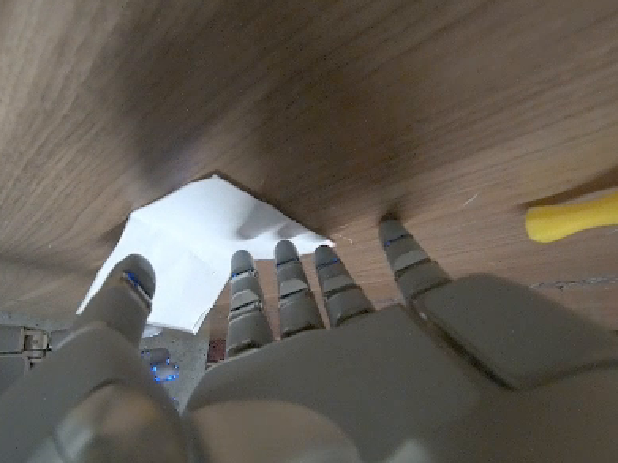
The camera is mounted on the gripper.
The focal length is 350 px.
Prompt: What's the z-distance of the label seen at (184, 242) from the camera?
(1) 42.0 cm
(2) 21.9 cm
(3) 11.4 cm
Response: 2

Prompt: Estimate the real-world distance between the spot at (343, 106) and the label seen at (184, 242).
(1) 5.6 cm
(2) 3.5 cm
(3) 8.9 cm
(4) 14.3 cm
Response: 4

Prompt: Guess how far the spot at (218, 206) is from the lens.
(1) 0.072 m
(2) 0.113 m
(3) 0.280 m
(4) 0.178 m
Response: 4

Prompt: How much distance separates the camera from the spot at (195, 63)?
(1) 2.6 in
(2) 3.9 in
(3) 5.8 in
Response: 2

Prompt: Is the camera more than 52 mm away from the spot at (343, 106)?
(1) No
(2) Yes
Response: 2

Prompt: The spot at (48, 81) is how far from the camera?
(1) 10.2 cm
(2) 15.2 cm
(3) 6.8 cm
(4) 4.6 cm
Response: 1

